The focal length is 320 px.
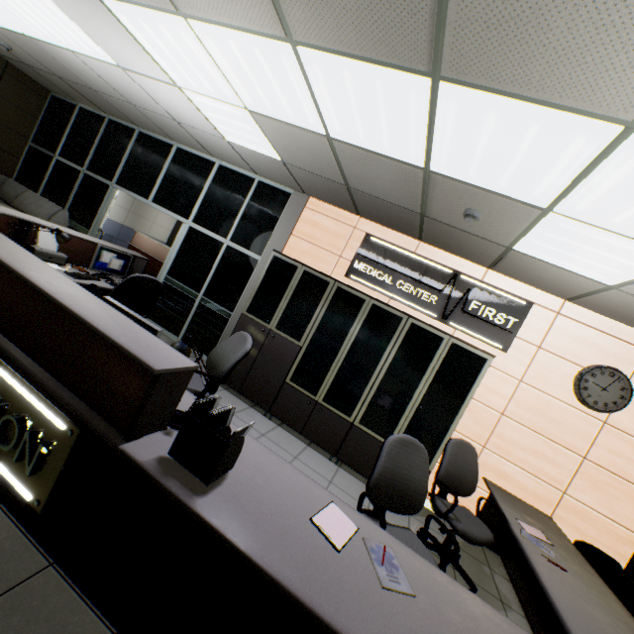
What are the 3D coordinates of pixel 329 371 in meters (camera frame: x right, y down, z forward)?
(0.17, 0.75, 4.33)

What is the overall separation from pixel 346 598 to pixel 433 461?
289 cm

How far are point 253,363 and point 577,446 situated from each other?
4335 millimetres

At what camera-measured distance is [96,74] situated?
15.1 ft

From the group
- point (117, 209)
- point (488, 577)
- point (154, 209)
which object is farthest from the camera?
point (154, 209)

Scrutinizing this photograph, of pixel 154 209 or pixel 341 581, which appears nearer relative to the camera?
pixel 341 581

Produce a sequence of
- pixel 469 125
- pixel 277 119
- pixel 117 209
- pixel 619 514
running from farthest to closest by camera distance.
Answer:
pixel 117 209
pixel 619 514
pixel 277 119
pixel 469 125

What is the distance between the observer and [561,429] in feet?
13.1

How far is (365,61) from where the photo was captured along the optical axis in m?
1.97

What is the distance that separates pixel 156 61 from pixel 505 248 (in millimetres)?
4245

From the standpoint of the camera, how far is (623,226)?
7.30ft

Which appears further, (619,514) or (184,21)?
(619,514)

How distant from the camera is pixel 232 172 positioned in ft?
18.8

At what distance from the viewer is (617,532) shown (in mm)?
3758

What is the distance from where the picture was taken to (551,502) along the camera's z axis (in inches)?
156

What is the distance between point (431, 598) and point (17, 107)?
35.2 feet

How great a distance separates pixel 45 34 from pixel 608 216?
6539mm

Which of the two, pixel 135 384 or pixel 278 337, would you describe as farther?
pixel 278 337

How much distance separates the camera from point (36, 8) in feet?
11.4

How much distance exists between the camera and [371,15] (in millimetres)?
1637

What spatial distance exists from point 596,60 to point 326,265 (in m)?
3.87

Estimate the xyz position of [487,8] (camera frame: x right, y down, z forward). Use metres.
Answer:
(0.73, -1.31, 1.35)

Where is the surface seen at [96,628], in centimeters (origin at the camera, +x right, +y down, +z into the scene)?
(-104, 147, 150)
